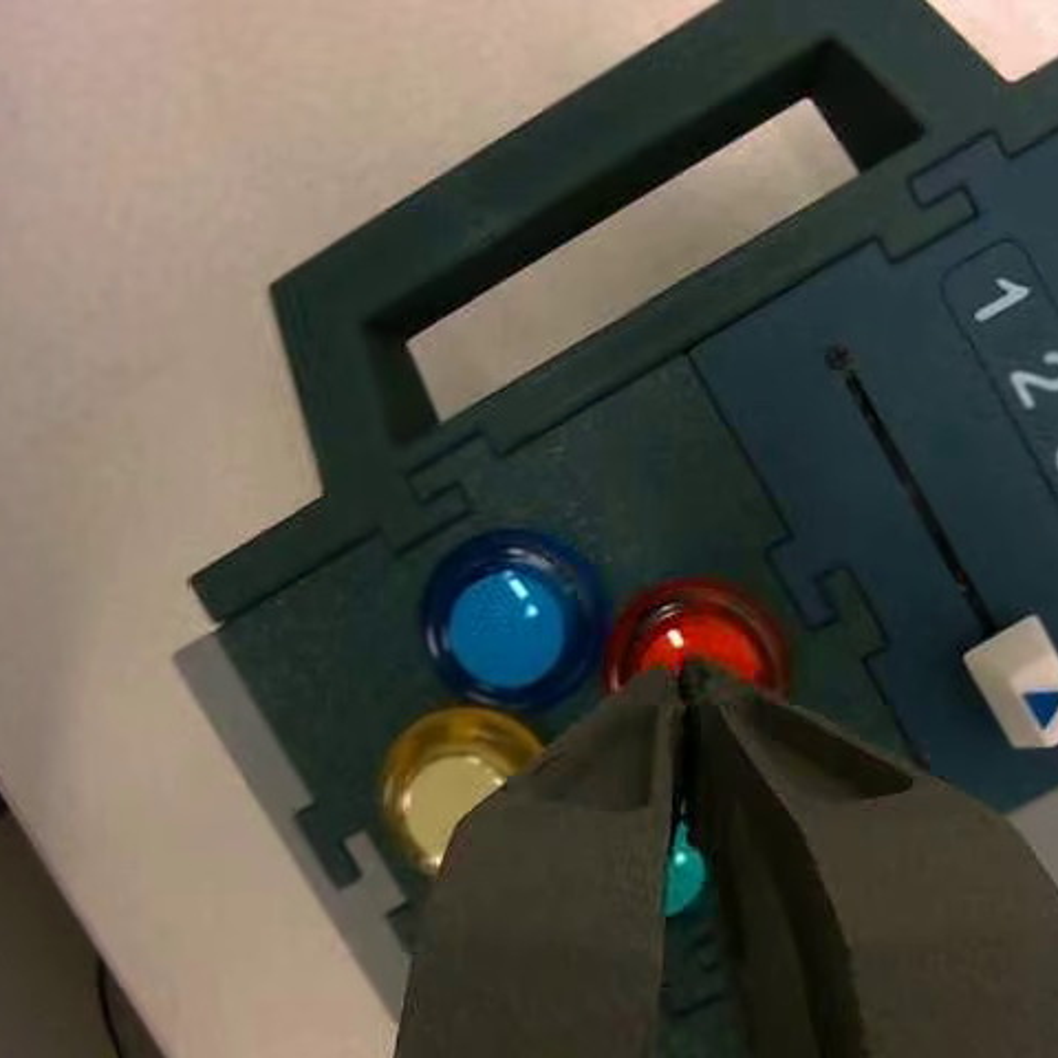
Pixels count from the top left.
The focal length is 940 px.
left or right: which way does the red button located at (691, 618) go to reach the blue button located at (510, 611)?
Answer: left
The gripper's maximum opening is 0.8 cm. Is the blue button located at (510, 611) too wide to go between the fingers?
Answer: yes
